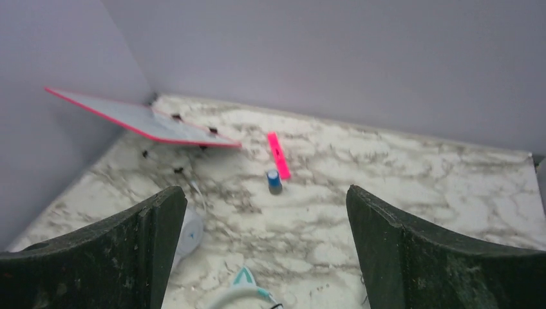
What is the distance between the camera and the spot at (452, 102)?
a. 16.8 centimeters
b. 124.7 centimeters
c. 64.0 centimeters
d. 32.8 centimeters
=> c
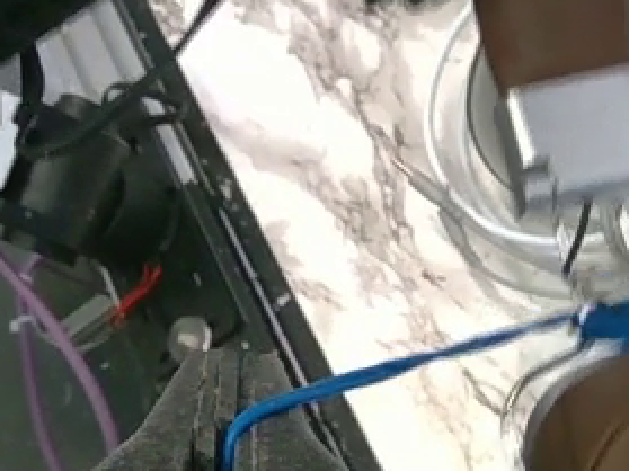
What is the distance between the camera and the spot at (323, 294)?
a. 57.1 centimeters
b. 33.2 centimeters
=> a
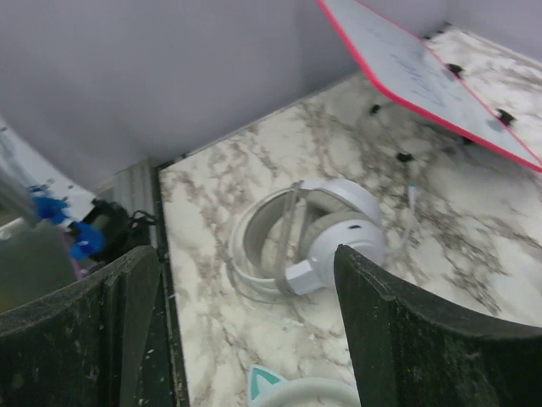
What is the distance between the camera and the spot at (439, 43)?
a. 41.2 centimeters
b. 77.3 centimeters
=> b
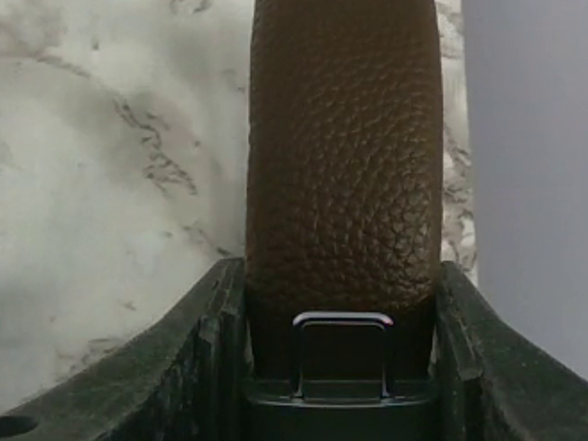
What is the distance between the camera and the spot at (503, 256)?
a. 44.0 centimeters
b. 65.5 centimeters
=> a
